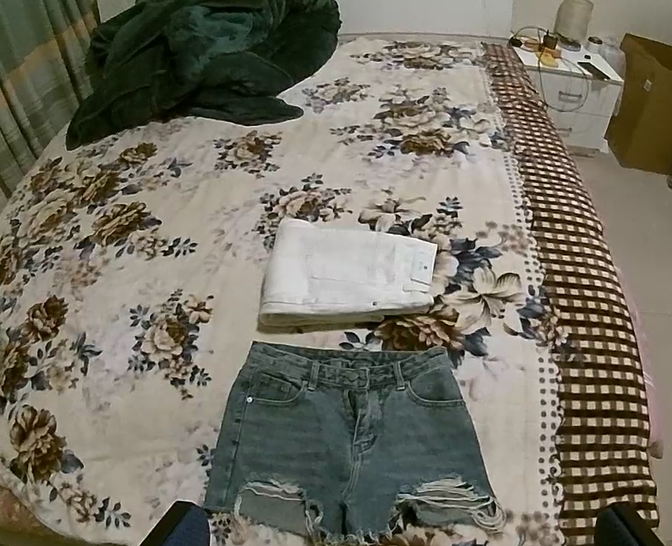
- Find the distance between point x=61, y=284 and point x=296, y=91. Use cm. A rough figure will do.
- Roughly 92 centimeters.
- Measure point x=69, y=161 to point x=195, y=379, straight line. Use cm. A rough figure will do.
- About 105 centimeters.
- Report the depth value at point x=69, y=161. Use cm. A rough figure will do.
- About 134 centimeters from the camera.
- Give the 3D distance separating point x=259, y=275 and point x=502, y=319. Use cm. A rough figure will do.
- About 47 centimeters apart.
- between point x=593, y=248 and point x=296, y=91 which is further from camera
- That would be point x=296, y=91.
